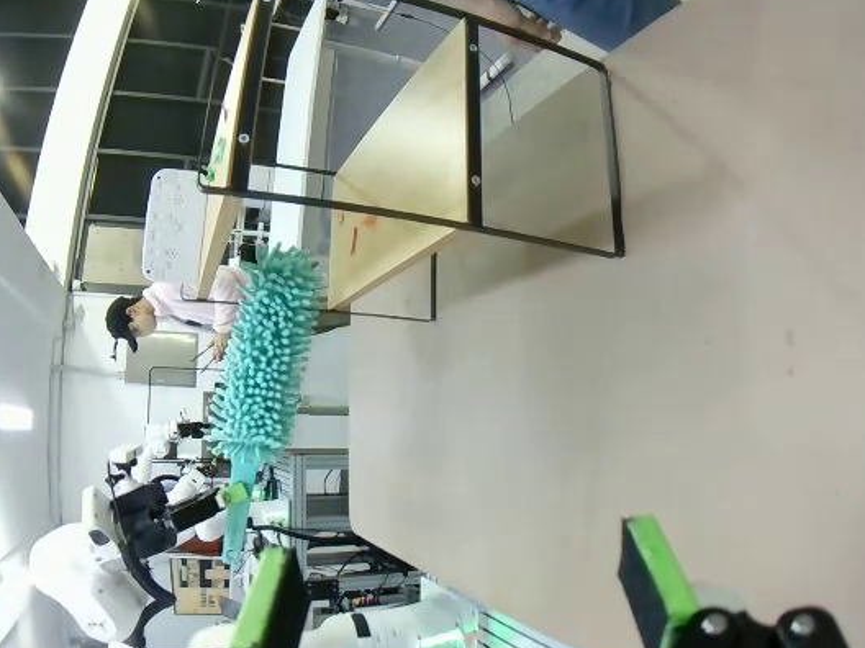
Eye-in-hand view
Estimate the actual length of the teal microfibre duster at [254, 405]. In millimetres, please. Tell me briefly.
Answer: Tip to tip, the teal microfibre duster at [254, 405] measures about 278 millimetres.
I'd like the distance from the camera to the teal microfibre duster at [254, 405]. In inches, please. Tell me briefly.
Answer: The range from the camera to the teal microfibre duster at [254, 405] is 27.8 inches.
